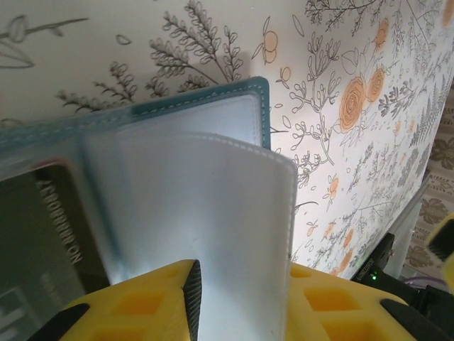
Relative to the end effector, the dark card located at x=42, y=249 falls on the left.
